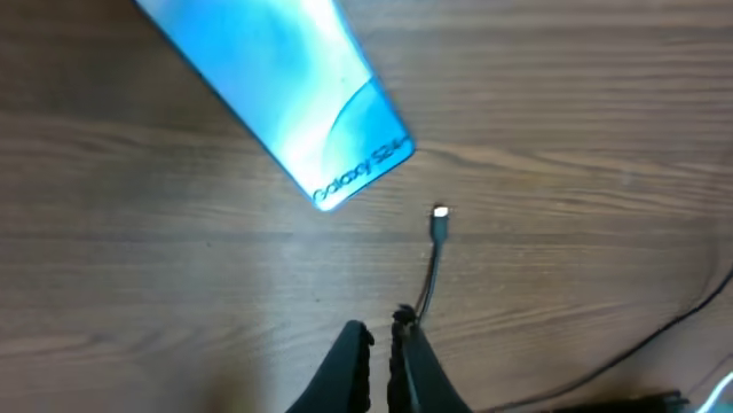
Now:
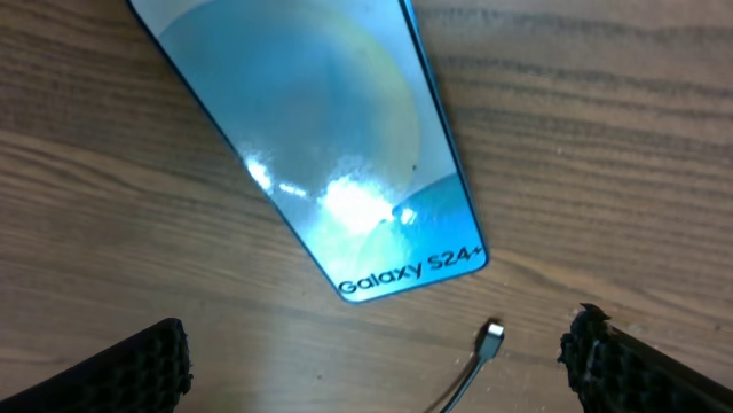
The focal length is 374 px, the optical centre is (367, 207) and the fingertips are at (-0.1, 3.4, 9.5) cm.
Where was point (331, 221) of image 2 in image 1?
[295, 137]
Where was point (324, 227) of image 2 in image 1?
[291, 143]
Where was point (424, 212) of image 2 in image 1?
[358, 115]
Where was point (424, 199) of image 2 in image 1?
[355, 104]
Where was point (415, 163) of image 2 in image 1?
[341, 76]
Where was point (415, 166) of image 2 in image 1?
[342, 79]
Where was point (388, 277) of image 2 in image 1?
[347, 178]
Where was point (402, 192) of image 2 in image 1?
[339, 102]
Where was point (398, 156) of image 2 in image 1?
[328, 71]
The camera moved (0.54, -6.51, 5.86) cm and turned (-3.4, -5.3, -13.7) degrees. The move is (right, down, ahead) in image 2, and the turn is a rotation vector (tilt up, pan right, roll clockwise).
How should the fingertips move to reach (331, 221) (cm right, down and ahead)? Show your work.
Same point in image 1: (295, 137)
Lens distortion: small
Without the rotation = (295, 137) rotated by (3.4, 5.3, 13.7) degrees = (350, 104)
Shift in y = 104 - 221 = -117 px
Pixels from centre = 104 - 207 = -103 px
Depth = (focal length × move down - pixels from centre × move ahead) / shift = (374 × (-6.51) - (-103) × 5.86) / (-117) = (-2434.74 - (-603.58)) / (-117) = -1831.16 / (-117) = 15.7 cm
Right of the camera = (x - centre x) × depth / focal length = (331 - 367) × 15.7 / 374 = -1.5 cm
Down from the camera = (y - centre y) × depth / focal length = (221 - 207) × 15.7 / 374 = 0.6 cm
From the fingertips = (right, down, depth) - fingertips = (-1.5, 0.6, 15.7) - (-0.1, 3.4, 9.5) = (-1.4, -2.8, 6.2) cm
If I closed now, would that point be between the fingertips? no
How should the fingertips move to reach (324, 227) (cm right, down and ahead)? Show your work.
Same point in image 1: (291, 143)
Lens distortion: small
Without the rotation = (291, 143) rotated by (3.4, 5.3, 13.7) degrees = (345, 109)
Shift in y = 109 - 227 = -118 px
Pixels from centre = 109 - 207 = -98 px
Depth = (focal length × move down - pixels from centre × move ahead) / shift = (374 × (-6.51) - (-98) × 5.86) / (-118) = (-2434.74 - (-574.28)) / (-118) = -1860.46 / (-118) = 15.8 cm
Right of the camera = (x - centre x) × depth / focal length = (324 - 367) × 15.8 / 374 = -1.8 cm
Down from the camera = (y - centre y) × depth / focal length = (227 - 207) × 15.8 / 374 = 0.8 cm
From the fingertips = (right, down, depth) - fingertips = (-1.8, 0.8, 15.8) - (-0.1, 3.4, 9.5) = (-1.7, -2.6, 6.3) cm
If I closed now, would that point be between the fingertips? no
